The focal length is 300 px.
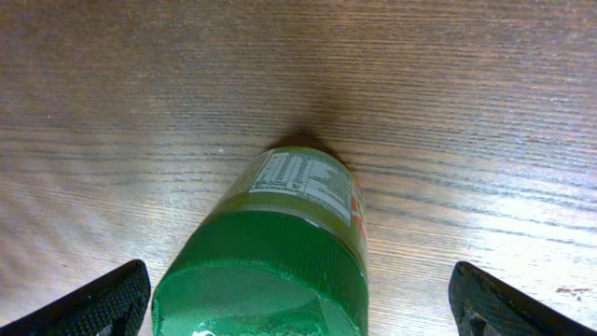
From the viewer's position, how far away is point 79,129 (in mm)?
172

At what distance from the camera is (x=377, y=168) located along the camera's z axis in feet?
0.49

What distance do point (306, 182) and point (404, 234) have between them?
0.08m

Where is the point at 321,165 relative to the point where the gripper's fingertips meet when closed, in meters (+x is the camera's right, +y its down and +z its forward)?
(0.011, -0.035, 0.033)

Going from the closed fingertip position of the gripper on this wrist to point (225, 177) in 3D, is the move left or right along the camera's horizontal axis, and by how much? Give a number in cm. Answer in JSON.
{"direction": "left", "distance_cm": 3.9}

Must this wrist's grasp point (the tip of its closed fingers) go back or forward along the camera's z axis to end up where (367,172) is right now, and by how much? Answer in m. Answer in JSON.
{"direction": "forward", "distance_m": 0.055}

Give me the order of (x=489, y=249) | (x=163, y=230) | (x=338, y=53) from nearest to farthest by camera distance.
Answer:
1. (x=338, y=53)
2. (x=489, y=249)
3. (x=163, y=230)

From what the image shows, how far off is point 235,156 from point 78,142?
9.7 cm

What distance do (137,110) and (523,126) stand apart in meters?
0.18

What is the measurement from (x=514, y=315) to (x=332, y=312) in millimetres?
41

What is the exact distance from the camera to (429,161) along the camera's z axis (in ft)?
0.47

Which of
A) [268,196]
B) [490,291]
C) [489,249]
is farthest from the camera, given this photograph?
[489,249]

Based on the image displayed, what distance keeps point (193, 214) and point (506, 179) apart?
6.55 inches

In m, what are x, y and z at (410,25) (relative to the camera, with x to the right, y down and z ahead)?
(0.046, -0.057, 0.121)

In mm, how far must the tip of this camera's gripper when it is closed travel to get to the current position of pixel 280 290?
15

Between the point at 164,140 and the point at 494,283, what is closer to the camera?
the point at 494,283

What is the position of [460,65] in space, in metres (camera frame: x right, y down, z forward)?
(0.068, -0.042, 0.124)

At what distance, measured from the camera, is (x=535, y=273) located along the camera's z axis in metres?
0.16

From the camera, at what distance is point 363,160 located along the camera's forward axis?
0.15 metres

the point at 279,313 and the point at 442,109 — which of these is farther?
the point at 442,109

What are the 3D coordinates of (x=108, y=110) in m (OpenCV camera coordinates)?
(-0.102, -0.031, 0.164)

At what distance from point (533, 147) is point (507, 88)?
0.098 feet

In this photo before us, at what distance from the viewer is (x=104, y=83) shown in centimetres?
15.7

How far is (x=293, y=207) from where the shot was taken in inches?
3.91

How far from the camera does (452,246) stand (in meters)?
0.16

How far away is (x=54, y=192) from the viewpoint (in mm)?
195

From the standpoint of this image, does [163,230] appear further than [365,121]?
Yes
